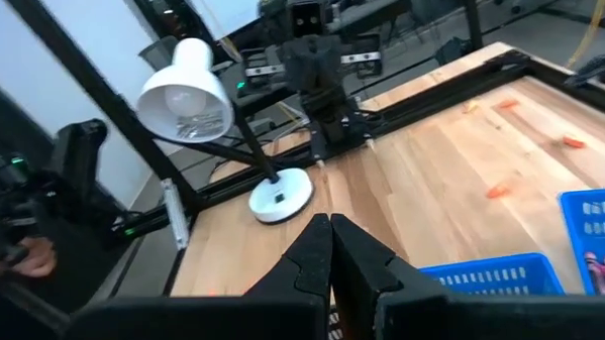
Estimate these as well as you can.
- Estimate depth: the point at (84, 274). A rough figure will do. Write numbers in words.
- two hundred twenty centimetres
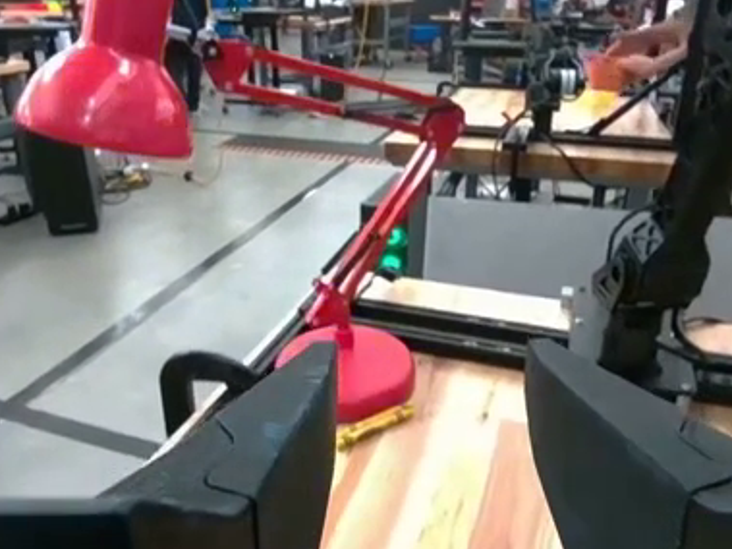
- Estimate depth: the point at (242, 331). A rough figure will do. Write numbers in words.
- two hundred fifty-two centimetres
